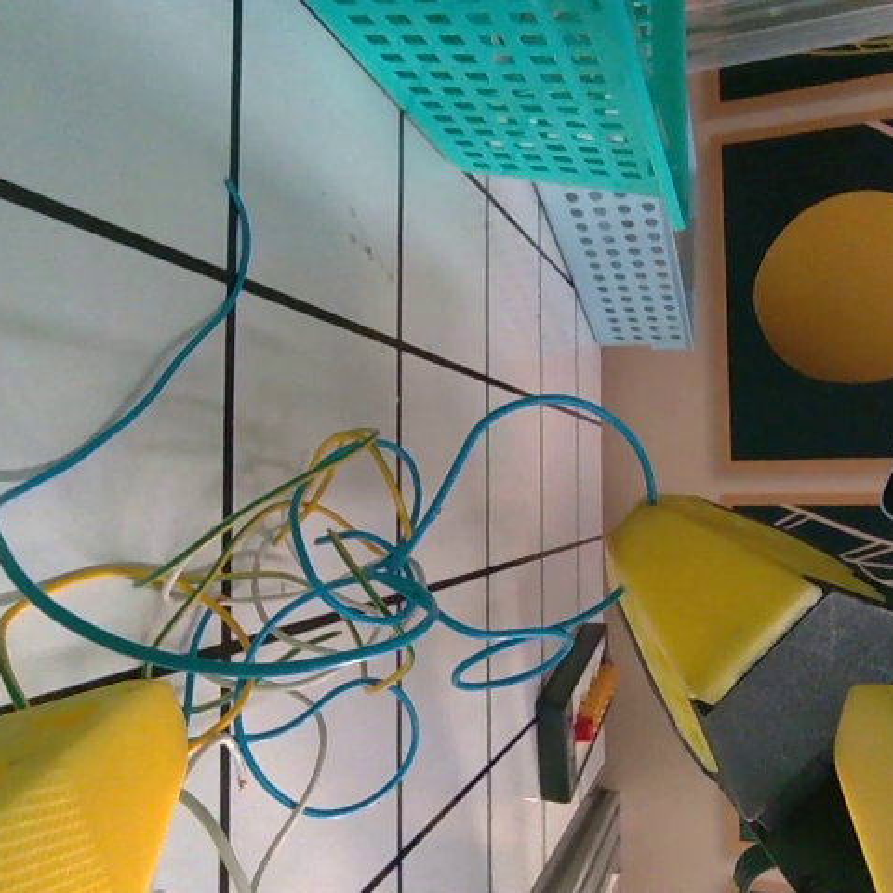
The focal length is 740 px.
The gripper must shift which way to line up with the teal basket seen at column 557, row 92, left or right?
right
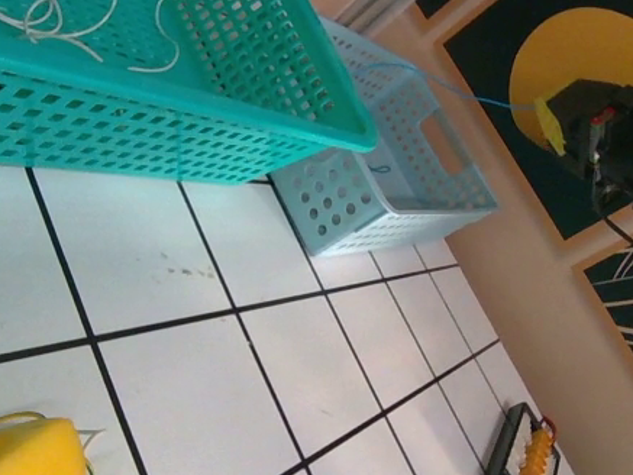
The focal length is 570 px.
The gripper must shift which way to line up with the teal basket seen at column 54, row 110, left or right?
left
